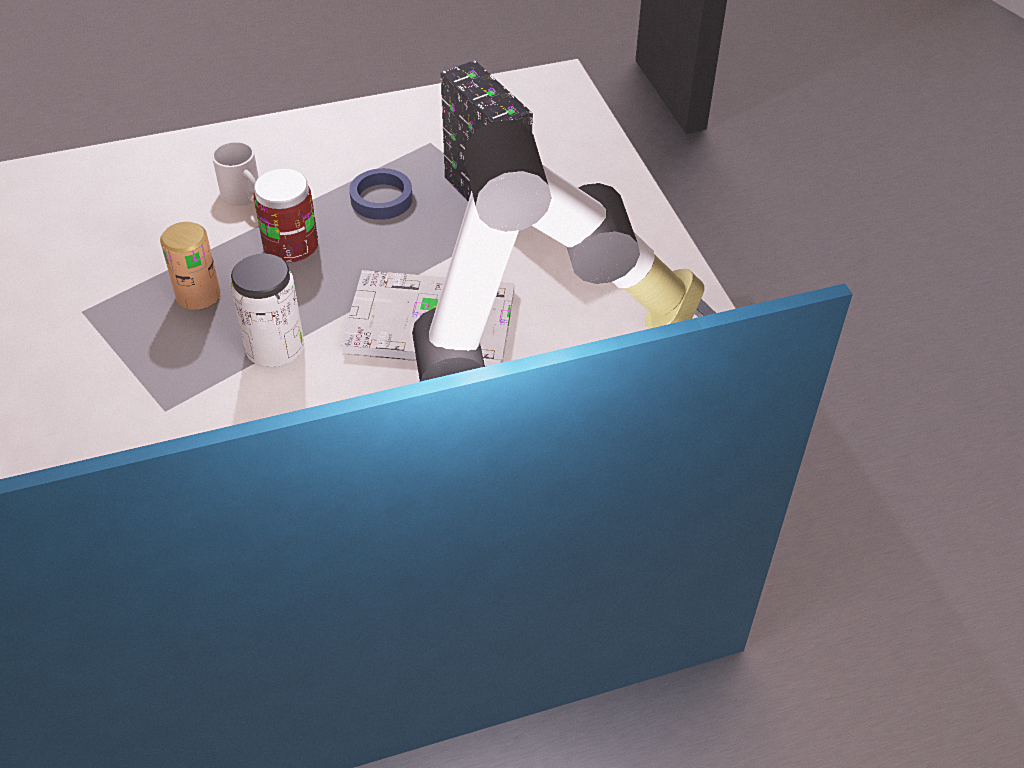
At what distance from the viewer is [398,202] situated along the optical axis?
191.9 centimetres

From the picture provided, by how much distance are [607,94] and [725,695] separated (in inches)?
69.58

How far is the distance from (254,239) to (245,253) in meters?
0.03

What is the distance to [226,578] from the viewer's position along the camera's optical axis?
1.50m

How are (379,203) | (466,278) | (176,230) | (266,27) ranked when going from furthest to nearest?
1. (266,27)
2. (379,203)
3. (176,230)
4. (466,278)

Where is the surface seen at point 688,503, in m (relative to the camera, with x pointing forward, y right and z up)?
(1.714, 0.251, -0.170)

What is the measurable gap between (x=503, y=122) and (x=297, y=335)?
54.3 centimetres

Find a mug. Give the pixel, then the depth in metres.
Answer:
(235,172), 1.898 metres

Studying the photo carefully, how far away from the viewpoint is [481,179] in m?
1.25

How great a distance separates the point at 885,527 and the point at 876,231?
0.87 meters

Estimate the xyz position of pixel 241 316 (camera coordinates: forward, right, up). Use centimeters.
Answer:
(164.6, -37.0, 9.2)

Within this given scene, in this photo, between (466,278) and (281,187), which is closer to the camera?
(466,278)

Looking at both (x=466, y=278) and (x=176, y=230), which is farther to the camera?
(x=176, y=230)

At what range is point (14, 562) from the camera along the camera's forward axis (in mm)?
1352

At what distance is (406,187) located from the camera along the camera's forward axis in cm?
194.5

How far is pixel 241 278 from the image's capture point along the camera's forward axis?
1617 millimetres

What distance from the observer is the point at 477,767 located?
78.25 inches

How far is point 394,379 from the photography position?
1.70 m
